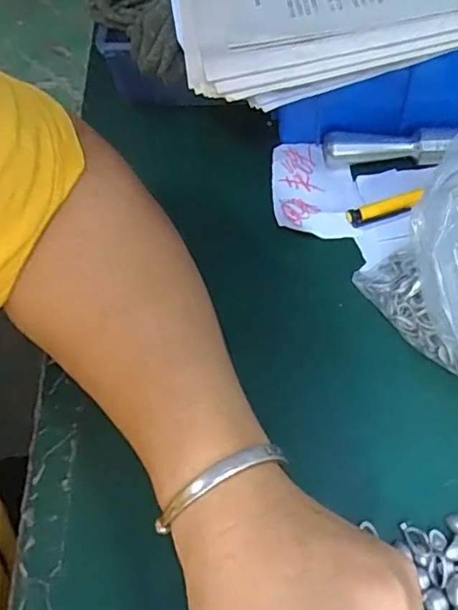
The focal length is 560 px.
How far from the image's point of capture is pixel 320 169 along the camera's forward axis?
35.6cm

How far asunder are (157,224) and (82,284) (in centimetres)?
4.9

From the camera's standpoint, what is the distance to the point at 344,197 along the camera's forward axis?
35.2 cm

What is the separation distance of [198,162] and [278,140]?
2.20 inches

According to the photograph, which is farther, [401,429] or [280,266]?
[280,266]

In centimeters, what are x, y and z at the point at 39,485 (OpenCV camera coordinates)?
(-8.8, 8.6, 29.0)

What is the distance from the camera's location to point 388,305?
30.4 cm

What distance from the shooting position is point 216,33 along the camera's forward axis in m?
0.29

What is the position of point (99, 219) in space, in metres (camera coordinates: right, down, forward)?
(-0.055, -0.039, 0.258)

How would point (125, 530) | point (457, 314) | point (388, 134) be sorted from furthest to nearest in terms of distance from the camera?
point (388, 134), point (125, 530), point (457, 314)

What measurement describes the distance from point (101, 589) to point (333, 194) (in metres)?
0.25

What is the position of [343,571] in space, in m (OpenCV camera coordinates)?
(0.036, 0.082, 0.173)

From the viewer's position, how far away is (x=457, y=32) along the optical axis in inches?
9.99

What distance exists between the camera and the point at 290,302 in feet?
1.04

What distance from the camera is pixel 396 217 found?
0.33 metres

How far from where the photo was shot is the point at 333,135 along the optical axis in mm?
346

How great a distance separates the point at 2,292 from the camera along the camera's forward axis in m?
0.27

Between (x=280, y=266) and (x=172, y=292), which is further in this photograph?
(x=280, y=266)

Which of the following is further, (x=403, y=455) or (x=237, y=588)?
(x=403, y=455)

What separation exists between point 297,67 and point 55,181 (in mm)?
125

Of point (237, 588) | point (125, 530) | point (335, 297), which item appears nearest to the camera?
point (237, 588)

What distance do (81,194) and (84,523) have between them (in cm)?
15.3

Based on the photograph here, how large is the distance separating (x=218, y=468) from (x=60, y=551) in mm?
110
